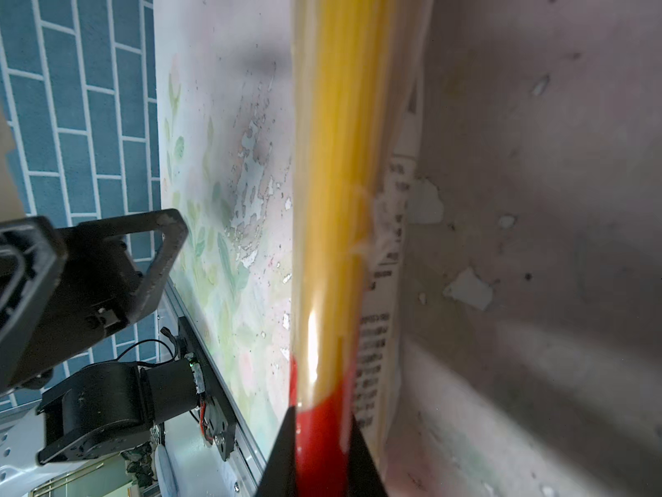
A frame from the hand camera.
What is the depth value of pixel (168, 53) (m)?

0.358 metres

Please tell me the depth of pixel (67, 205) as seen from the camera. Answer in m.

0.444 metres

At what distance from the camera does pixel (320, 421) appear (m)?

0.055 metres

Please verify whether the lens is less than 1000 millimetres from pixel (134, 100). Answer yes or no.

Yes

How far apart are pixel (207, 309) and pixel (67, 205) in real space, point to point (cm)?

33.4 centimetres

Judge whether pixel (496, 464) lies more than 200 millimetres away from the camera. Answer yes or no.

No

